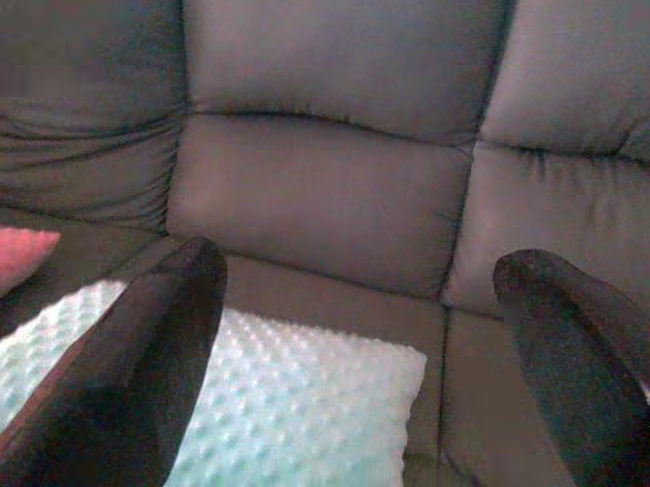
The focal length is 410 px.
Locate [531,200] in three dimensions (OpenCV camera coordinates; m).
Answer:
(0.309, -0.058, 0.612)

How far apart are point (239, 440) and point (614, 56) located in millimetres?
630

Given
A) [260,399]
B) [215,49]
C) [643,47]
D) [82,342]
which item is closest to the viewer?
[82,342]

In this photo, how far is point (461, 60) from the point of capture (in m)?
0.591

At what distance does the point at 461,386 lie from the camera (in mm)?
518

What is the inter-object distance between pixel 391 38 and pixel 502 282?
0.576 meters

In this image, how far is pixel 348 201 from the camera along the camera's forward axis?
2.178ft

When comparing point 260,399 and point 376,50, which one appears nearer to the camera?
point 260,399

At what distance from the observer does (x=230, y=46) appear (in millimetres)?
659

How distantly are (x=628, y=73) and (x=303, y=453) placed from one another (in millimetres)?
600

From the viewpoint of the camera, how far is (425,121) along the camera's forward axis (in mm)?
639

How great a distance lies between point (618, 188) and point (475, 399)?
37.4 centimetres

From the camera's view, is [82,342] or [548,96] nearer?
[82,342]

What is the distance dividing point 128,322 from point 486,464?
1.561ft

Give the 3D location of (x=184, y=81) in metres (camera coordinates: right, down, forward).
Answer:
(-0.259, -0.288, 0.744)

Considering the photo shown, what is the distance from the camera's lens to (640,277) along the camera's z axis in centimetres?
57.0

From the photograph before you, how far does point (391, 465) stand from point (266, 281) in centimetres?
38.0

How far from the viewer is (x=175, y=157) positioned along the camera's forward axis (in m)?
0.777

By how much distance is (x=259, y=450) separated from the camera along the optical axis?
31.9cm

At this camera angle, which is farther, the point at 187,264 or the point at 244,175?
the point at 244,175

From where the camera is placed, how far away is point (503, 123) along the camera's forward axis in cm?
61.5

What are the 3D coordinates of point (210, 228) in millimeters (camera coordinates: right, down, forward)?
(-205, -18, 726)

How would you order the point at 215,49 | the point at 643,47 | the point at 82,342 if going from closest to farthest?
the point at 82,342 → the point at 643,47 → the point at 215,49
